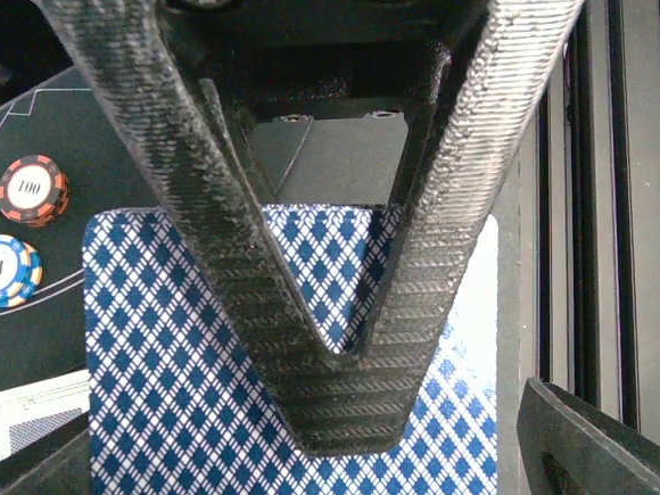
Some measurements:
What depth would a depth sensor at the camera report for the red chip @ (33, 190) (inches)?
10.4 in
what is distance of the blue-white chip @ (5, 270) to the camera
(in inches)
10.3 in
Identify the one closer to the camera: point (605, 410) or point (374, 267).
point (374, 267)
